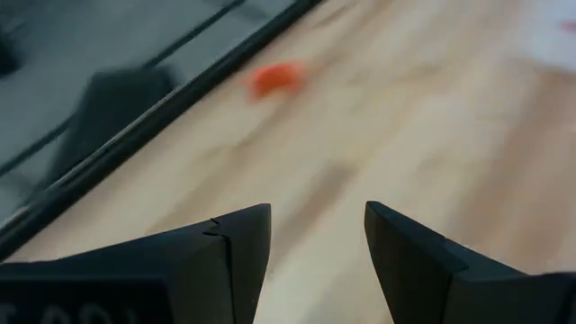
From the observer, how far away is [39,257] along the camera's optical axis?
303 millimetres

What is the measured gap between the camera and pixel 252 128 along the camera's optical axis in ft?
1.176

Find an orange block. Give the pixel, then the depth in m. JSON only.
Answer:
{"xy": [276, 78], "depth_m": 0.375}

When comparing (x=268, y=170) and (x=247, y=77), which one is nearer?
(x=268, y=170)

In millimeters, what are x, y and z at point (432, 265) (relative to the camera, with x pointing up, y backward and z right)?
(-22, -63, 31)

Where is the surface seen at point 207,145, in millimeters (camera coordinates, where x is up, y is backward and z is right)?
(23, -353, -101)

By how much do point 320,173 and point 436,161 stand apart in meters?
0.125

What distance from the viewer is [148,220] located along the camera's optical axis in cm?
31.2

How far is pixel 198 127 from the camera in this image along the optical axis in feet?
1.208

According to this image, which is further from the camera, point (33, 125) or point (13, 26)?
point (13, 26)

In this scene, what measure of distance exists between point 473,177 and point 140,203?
357 millimetres

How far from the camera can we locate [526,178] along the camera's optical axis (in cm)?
29.0

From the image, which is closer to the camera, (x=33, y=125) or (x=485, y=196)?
(x=485, y=196)

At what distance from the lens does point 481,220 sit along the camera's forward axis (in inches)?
10.84

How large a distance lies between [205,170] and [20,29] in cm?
299.5

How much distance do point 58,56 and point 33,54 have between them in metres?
0.222

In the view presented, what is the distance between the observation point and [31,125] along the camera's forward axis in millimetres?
1724

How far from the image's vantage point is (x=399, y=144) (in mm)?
326
